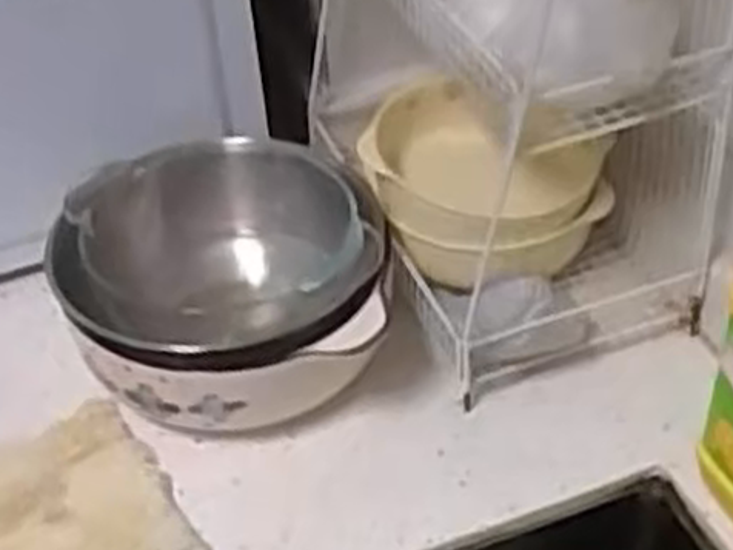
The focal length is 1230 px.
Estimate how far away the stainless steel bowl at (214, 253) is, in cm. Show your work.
Edge pixels: (45, 253), (387, 253)
True size: about 23.9 cm
Size in pixels = 387 - 45 = 342 px
Depth = focal length * true size / size in pixels = 1230 * 23.9 / 342 = 86.0 cm
